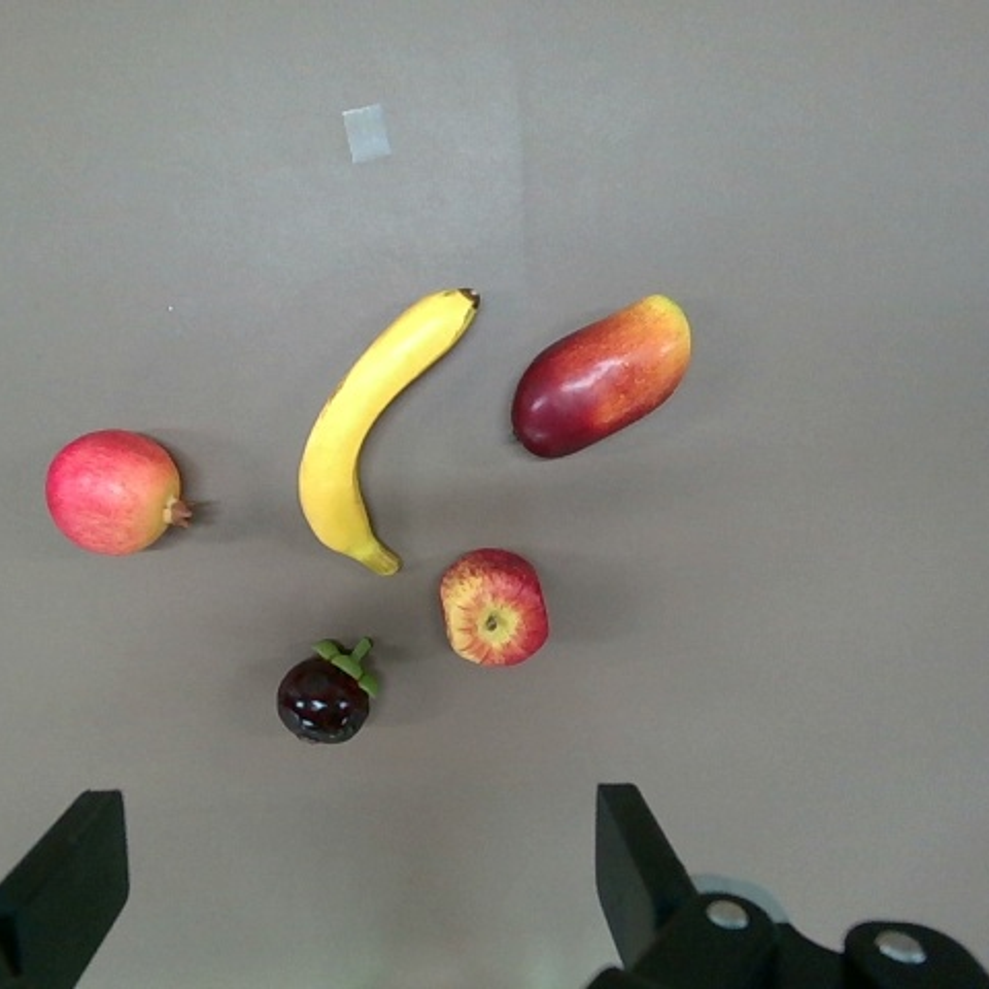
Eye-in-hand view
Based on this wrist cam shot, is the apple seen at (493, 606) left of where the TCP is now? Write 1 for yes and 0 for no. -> 0
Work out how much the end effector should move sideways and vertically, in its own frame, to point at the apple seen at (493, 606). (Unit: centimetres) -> 5.6 right, 2.8 down
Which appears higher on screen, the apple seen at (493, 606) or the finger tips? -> the apple seen at (493, 606)
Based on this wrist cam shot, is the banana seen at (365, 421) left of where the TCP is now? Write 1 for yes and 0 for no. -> 1
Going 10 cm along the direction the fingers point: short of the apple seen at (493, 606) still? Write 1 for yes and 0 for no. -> 1
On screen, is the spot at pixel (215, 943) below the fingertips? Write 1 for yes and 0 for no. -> 1
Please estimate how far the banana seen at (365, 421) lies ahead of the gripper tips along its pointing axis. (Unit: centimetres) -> 32.9
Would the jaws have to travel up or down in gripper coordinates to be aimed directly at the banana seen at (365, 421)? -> up
